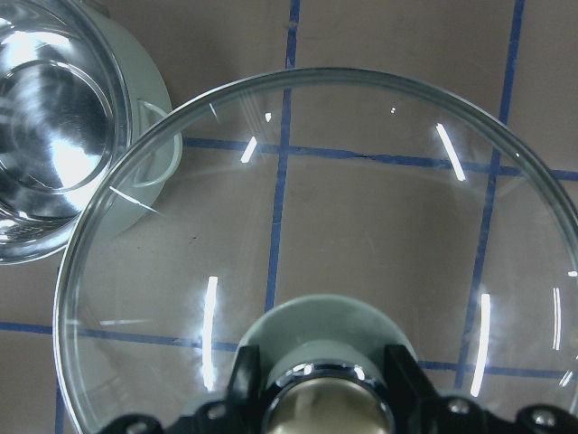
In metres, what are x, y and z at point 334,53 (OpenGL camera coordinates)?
(0.043, 0.173, -0.451)

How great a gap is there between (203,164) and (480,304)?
1.179ft

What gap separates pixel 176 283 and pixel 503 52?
44.6cm

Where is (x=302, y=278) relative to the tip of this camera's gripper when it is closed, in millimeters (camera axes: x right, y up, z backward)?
(-2, -15, -328)

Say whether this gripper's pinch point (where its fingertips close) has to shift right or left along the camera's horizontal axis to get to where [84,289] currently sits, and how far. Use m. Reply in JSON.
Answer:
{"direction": "left", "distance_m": 0.113}

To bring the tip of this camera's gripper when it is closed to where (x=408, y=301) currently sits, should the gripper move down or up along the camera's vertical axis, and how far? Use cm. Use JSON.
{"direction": "down", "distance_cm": 4.2}

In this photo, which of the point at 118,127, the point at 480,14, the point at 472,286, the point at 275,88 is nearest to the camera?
the point at 275,88

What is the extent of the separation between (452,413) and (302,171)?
0.38 metres

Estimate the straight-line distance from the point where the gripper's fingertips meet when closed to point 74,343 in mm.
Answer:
125

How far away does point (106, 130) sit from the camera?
427 mm

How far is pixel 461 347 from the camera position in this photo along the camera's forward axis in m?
0.50

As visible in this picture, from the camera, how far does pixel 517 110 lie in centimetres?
45.6

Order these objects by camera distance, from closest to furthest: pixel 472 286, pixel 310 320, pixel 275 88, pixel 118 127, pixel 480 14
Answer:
pixel 310 320 → pixel 275 88 → pixel 118 127 → pixel 480 14 → pixel 472 286

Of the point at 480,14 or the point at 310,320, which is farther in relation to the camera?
the point at 480,14

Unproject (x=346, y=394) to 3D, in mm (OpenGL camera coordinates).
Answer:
(15, -54, -124)

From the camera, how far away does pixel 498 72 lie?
1.478 feet

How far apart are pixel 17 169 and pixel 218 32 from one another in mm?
254

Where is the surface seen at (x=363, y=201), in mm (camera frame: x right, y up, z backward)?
(78, 15, -473)

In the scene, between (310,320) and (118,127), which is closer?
(310,320)

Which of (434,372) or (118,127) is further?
(434,372)

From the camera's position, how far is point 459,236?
1.566ft

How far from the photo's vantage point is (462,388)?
0.50 metres

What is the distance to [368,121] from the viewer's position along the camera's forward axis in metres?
0.46

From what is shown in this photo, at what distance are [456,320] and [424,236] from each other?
10.9 cm

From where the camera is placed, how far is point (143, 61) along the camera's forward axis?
38.9 centimetres

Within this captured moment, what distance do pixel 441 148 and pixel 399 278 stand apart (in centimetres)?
15.4

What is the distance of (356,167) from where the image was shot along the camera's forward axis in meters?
0.47
